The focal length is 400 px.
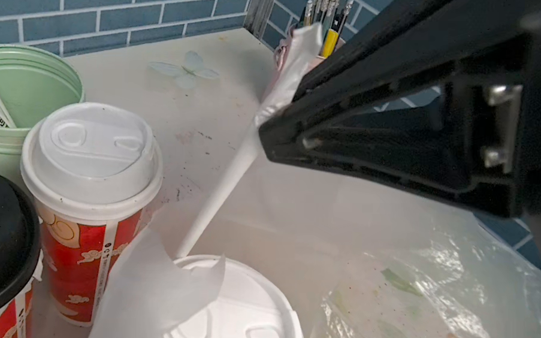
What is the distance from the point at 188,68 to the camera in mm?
647

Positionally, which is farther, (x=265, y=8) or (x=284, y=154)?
(x=265, y=8)

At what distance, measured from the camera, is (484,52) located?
4.42 inches

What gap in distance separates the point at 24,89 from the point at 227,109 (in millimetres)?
331

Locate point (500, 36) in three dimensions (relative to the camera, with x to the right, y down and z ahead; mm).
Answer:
(49, -27, 104)

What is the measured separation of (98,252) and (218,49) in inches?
21.03

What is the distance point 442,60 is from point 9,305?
0.663 feet

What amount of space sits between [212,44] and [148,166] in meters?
0.530

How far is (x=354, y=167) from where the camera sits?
0.446ft

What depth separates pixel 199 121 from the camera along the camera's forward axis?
571 mm

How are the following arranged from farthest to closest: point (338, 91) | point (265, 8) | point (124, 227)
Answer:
point (265, 8)
point (124, 227)
point (338, 91)

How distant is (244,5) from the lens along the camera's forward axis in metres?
0.900

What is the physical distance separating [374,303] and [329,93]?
1.236 feet

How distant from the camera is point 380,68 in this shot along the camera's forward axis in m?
0.118

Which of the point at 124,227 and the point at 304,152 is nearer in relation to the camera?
the point at 304,152

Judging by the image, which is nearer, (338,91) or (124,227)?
(338,91)

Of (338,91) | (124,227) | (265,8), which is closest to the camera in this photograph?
(338,91)

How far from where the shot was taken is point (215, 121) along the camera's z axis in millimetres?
586

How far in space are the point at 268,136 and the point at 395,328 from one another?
0.372 meters

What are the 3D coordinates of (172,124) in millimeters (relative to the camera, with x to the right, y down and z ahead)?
(-138, -55, 543)

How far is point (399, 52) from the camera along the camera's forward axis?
11.7 centimetres

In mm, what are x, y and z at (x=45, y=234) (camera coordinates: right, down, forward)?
(-152, 42, 245)

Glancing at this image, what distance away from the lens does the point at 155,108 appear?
550 mm
